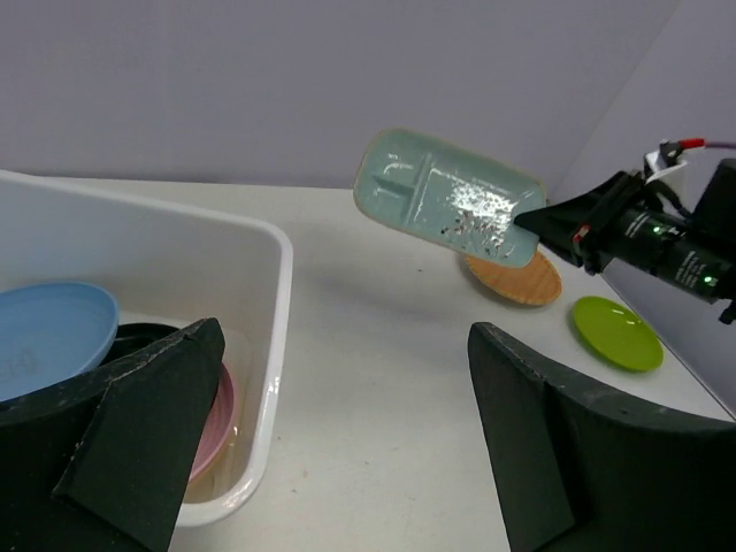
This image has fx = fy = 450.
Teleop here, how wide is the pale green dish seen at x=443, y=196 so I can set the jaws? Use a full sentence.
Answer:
Side to side, the width of the pale green dish seen at x=443, y=196 is about 0.110 m.
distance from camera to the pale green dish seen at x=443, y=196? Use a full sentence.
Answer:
The distance from the camera to the pale green dish seen at x=443, y=196 is 0.500 m.
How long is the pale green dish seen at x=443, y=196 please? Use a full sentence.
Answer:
Based on the photo, the length of the pale green dish seen at x=443, y=196 is estimated at 0.181 m.
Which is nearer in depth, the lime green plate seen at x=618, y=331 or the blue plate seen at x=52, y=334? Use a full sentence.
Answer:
In the depth comparison of the lime green plate seen at x=618, y=331 and the blue plate seen at x=52, y=334, the closer one is the blue plate.
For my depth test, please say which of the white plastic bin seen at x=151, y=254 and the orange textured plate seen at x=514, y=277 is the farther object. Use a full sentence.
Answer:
Between the white plastic bin seen at x=151, y=254 and the orange textured plate seen at x=514, y=277, the more distant from the lens is the orange textured plate.
